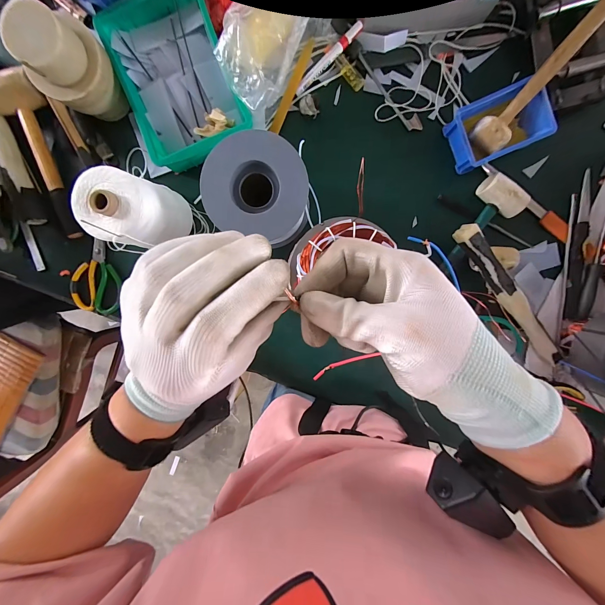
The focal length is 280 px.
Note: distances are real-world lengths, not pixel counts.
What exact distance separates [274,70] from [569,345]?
721 mm

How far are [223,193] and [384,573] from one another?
42.6 centimetres

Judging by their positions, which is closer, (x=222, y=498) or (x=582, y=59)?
(x=222, y=498)

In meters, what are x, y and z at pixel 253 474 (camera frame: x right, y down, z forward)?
(-0.055, 0.194, 0.316)

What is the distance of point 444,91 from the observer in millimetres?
497

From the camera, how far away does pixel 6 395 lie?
834mm

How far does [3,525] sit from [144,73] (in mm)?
617

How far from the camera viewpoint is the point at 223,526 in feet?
0.665

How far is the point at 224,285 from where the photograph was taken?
144 millimetres

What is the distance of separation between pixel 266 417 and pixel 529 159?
66.0 centimetres

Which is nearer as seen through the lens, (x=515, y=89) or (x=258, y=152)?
(x=258, y=152)

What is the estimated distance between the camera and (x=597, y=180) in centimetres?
50.6

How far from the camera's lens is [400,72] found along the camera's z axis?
50.3cm

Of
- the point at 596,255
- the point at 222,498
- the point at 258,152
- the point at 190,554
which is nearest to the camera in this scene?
the point at 190,554

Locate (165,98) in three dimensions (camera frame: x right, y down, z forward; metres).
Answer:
(-0.230, -0.343, 0.471)

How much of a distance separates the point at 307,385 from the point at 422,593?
421 millimetres

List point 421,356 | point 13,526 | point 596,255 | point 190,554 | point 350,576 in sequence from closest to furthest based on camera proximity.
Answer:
1. point 421,356
2. point 350,576
3. point 190,554
4. point 13,526
5. point 596,255

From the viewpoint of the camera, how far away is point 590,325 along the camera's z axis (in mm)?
499

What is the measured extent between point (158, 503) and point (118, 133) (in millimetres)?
1681

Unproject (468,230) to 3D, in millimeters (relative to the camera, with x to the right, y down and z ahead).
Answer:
(267, -116, 450)

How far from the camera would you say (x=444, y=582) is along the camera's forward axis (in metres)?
0.168

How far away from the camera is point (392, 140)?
52.4 cm
